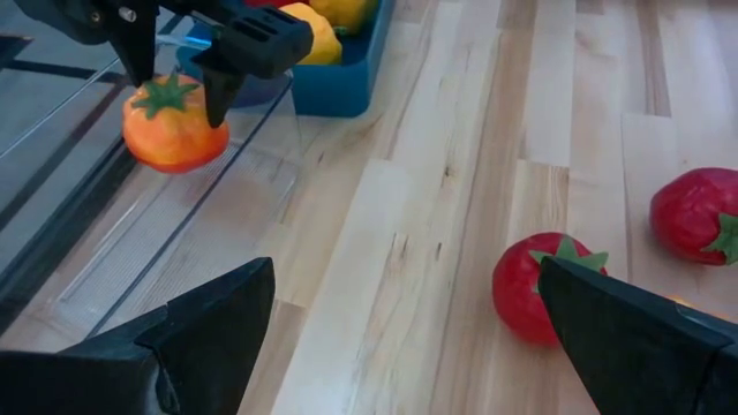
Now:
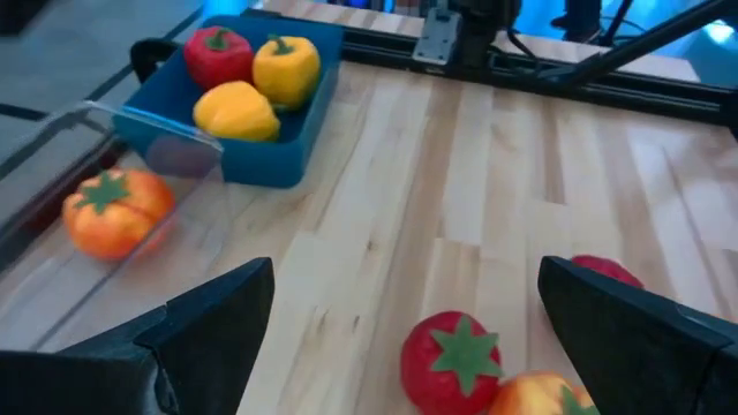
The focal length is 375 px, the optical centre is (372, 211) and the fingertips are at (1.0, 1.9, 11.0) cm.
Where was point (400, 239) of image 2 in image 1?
[479, 163]
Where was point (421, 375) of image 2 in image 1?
[518, 295]
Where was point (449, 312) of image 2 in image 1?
[546, 234]
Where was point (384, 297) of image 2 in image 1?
[466, 223]
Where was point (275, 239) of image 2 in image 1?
[346, 169]
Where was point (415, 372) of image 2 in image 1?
[510, 294]
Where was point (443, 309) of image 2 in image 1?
[537, 231]
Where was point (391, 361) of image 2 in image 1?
[480, 284]
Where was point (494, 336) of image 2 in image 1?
[603, 255]
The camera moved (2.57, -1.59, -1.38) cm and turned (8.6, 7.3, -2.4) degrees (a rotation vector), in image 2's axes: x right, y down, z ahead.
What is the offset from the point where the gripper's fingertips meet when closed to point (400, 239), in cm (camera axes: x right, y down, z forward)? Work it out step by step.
In image 1: (479, 163)
Lens distortion: small
Without the rotation = (479, 163) rotated by (-8.6, -7.3, 2.4) degrees = (429, 224)
Parallax in x = 429 - 400 = 29 px
Pixels from centre = 429 - 372 = 57 px
Depth = (focal length × move right - pixels from centre × move ahead) / parallax = (375 × 2.57 - 57 × (-1.38)) / 29 = (963.75 - (-78.66)) / 29 = 1042.41 / 29 = 35.9 cm
Right of the camera = (x - centre x) × depth / focal length = (400 - 372) × 35.9 / 375 = 2.7 cm
Down from the camera = (y - centre y) × depth / focal length = (239 - 211) × 35.9 / 375 = 2.7 cm
Offset = (right, down, depth) - fingertips = (2.7, 2.7, 35.9) - (1.0, 1.9, 11.0) = (1.7, 0.8, 24.9) cm
Would the fingertips close on that exact spot? no
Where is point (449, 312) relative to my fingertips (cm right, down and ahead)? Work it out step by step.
In image 1: (546, 234)
Lens distortion: small
Without the rotation = (546, 234) rotated by (-8.6, -7.3, 2.4) degrees = (492, 295)
Parallax in x = 492 - 449 = 43 px
Pixels from centre = 492 - 372 = 120 px
Depth = (focal length × move right - pixels from centre × move ahead) / parallax = (375 × 2.57 - 120 × (-1.38)) / 43 = (963.75 - (-165.6)) / 43 = 1129.35 / 43 = 26.3 cm
Right of the camera = (x - centre x) × depth / focal length = (449 - 372) × 26.3 / 375 = 5.4 cm
Down from the camera = (y - centre y) × depth / focal length = (312 - 211) × 26.3 / 375 = 7.1 cm
Offset = (right, down, depth) - fingertips = (5.4, 7.1, 26.3) - (1.0, 1.9, 11.0) = (4.4, 5.2, 15.3) cm
Would the fingertips close on that exact spot? no
